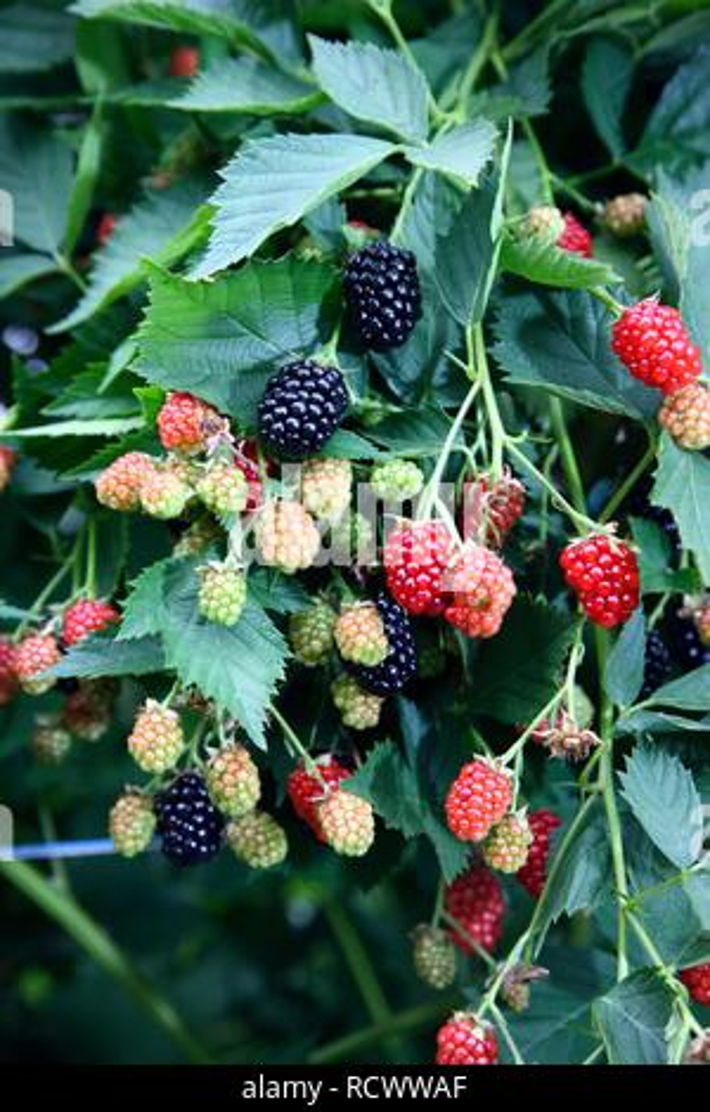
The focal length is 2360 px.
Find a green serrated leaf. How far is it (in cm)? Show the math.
Location: (280, 188)
Edges: (192, 273), (363, 136)
Span in pixels = sqrt((363 - 192)**2 + (273 - 136)**2) = 219 px
Actual span ~ 5.0 cm
Distance = focal length * actual span / span in pixels = 2360 * 5.0 / 219 = 53.9 cm
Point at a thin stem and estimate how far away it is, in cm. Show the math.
Location: (611, 807)
Edges: (597, 628), (623, 978)
Span in pixels = sqrt((623 - 597)**2 + (978 - 628)**2) = 351 px
Actual span ~ 8.1 cm
Distance = focal length * actual span / span in pixels = 2360 * 8.1 / 351 = 54.5 cm
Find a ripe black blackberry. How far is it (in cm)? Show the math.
Location: (384, 294)
Edges: (379, 240), (386, 348)
Span in pixels = sqrt((386 - 379)**2 + (348 - 240)**2) = 108 px
Actual span ~ 2.5 cm
Distance = focal length * actual span / span in pixels = 2360 * 2.5 / 108 = 54.6 cm
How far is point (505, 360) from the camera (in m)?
0.552
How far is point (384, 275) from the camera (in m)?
0.537
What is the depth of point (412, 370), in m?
0.559
